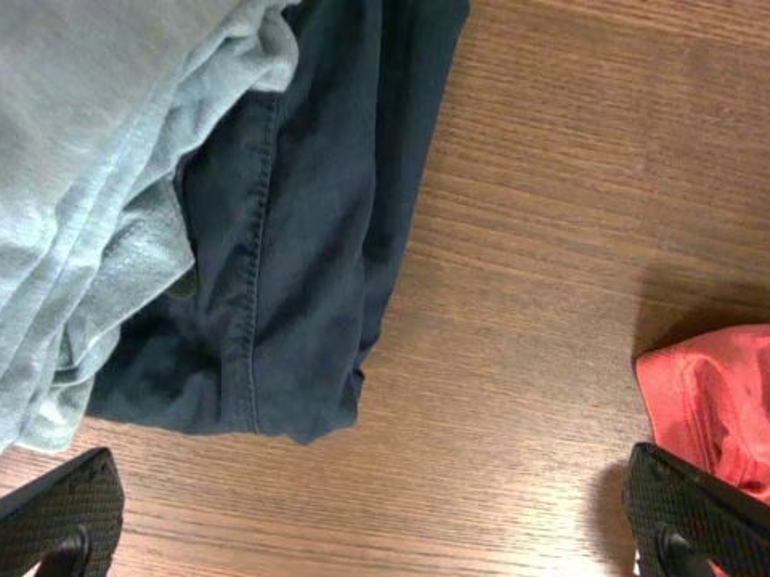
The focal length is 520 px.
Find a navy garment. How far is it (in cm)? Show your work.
Position in the image: (238, 358)
Edges: (181, 179), (404, 244)
Apparent size = √((404 − 181)² + (244 − 179)²) = 232 px
True size ≈ 8.2 cm
Depth = focal length × true size / apparent size = 520 × 8.2 / 232 = 18.4 cm
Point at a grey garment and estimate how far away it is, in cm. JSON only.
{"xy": [42, 101], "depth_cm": 11.9}
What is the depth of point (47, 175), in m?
0.13
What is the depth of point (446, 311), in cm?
22.4
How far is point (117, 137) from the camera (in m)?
0.13
